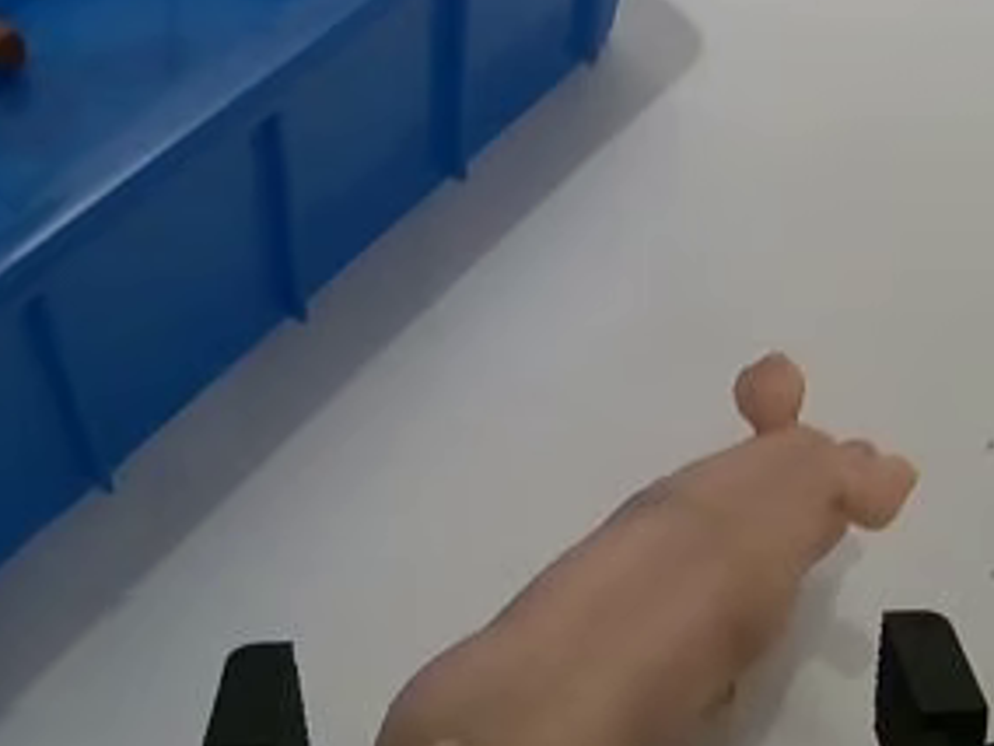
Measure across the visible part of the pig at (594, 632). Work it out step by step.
Physical size ≈ 3.1 cm
Endpoints: (532, 577), (704, 731)
Apparent size = √((704 − 532)² + (731 − 577)²) = 231 px
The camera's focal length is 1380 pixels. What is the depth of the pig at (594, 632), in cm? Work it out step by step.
Distance = focal length × physical size ÷ apparent size = 1380 × 3.1 ÷ 231 = 18.5 cm
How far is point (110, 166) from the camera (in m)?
0.182
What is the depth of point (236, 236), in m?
0.221
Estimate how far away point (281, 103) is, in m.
0.202
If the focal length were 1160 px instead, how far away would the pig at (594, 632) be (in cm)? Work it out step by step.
Distance = focal length × physical size ÷ apparent size = 1160 × 3.1 ÷ 231 = 15.6 cm
